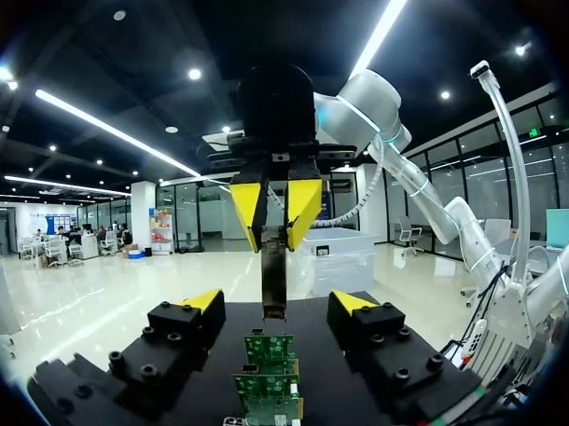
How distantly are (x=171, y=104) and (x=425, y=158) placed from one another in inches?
201.18

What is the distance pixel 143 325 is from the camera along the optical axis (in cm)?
145.1

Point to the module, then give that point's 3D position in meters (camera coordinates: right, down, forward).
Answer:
(272, 273), at (-0.007, 0.035, 0.108)

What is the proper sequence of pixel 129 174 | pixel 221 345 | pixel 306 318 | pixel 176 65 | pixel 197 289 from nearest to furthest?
pixel 221 345
pixel 306 318
pixel 176 65
pixel 197 289
pixel 129 174

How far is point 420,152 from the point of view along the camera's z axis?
3.722 meters

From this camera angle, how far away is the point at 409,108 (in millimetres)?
2438

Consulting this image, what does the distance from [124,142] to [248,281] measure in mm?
3680

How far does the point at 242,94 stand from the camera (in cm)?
15.2

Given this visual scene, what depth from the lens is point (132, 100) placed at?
1768mm

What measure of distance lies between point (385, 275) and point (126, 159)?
6.147 metres

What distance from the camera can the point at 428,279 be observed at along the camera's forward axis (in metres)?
2.395

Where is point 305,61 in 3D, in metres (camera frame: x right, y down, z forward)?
(0.249, -1.771, 1.773)

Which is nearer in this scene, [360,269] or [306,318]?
[306,318]

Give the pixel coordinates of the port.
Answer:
(259, 331)

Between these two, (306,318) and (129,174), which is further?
(129,174)

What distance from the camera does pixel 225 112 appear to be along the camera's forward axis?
8.897ft

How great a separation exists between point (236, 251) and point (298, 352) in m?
5.420

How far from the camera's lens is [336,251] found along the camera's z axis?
7.700ft

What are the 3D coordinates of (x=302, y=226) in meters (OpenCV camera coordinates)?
(0.010, 0.007, 0.113)
